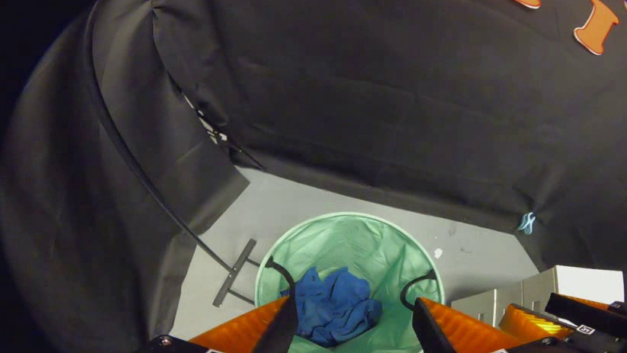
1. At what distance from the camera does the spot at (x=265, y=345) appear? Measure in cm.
Approx. 8.7 cm.
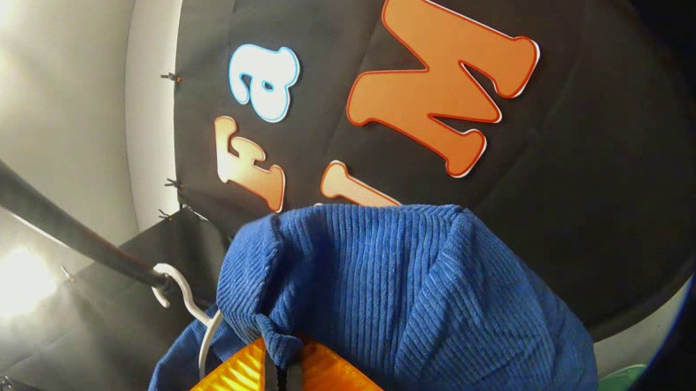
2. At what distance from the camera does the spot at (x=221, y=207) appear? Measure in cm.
Approx. 108.7 cm.
